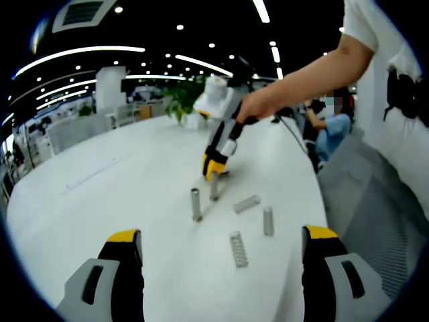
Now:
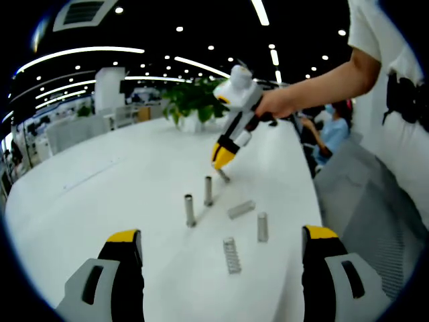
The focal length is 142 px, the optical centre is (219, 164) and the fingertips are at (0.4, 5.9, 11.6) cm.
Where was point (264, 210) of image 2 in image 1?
[269, 205]
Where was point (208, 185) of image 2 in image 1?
[213, 180]
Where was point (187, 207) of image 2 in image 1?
[193, 201]
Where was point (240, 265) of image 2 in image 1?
[247, 259]
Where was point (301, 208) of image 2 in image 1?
[304, 203]
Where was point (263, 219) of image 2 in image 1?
[269, 213]
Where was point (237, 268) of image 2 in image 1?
[244, 261]
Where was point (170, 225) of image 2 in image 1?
[175, 221]
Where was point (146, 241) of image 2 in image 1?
[147, 240]
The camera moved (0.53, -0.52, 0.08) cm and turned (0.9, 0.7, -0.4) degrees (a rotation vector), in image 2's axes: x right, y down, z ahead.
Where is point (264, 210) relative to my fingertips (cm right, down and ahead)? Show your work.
Match in image 1: (269, 205)
Lens distortion: small
Corrected for the turn = (269, 205) rotated by (-0.9, -0.7, 0.4) degrees = (267, 208)
Disparity in x = 267 − 264 = 3 px, too small to triangulate
Depth by eye ≈ 24.4 cm
Right of the camera ≈ 8.4 cm
Down from the camera ≈ 8.6 cm
From the fingertips = (right, down, depth) − fingertips = (8.4, 8.6, 24.4) − (0.4, 5.9, 11.6) = (8.0, 2.7, 12.8) cm
Would closing now pinch that exact spot? no
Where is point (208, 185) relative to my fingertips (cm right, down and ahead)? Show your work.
Match in image 1: (213, 180)
Lens distortion: small
Corrected for the turn = (213, 180) rotated by (-0.9, -0.7, 0.4) degrees = (211, 182)
Disparity in x = 211 − 208 = 3 px, too small to triangulate
Depth by eye ≈ 23.5 cm
Right of the camera = (x − centre x) × depth ÷ focal length = (208 − 219) × 23.5 ÷ 142 = -1.8 cm
Down from the camera = (y − centre y) × depth ÷ focal length = (185 − 164) × 23.5 ÷ 142 = 3.5 cm
From the fingertips = (right, down, depth) − fingertips = (-1.8, 3.5, 23.5) − (0.4, 5.9, 11.6) = (-2.2, -2.4, 11.9) cm
Would closing now pinch that exact spot? no
